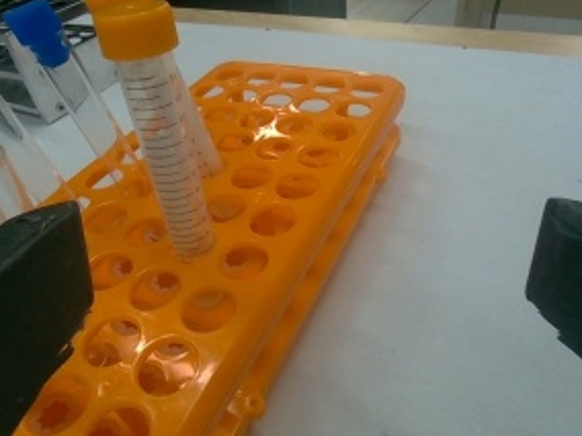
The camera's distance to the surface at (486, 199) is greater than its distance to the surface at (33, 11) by 4 inches.
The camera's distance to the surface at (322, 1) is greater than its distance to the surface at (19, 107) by 60 inches.
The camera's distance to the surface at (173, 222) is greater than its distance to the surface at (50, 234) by 3 inches.
